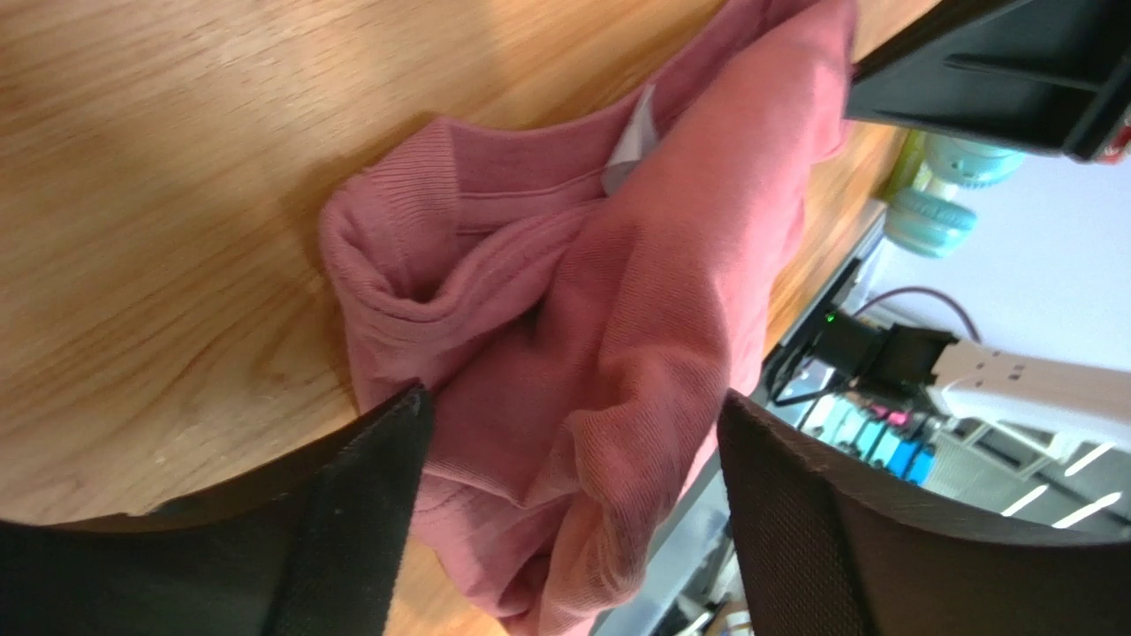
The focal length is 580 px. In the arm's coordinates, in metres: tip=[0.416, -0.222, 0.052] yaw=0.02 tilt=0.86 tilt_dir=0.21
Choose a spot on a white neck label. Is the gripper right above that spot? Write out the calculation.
White neck label: pixel (630, 140)
Where the gripper would land: (468, 326)
Error right in the picture ≈ 0.054 m
Error up in the picture ≈ 0.045 m
Picture right, in the arm's axes = (cos(yaw), sin(yaw)) = (cos(0.02), sin(0.02)) = (1.000, 0.020)
Picture up, in the arm's axes = (-sin(yaw), cos(yaw)) = (-0.020, 1.000)
Move = error right × picture right + error up × picture up = 0.054 × (1.000, 0.020) + 0.045 × (-0.020, 1.000) = (0.053, 0.046) m
New position = tip + move = (0.416, -0.222) + (0.053, 0.046) = (0.469, -0.176) m
Distance to move = √(0.053² + 0.046²) = 0.070 m
Lined up (within 0.02 m)? 0.070 ≥ 0.02, so no
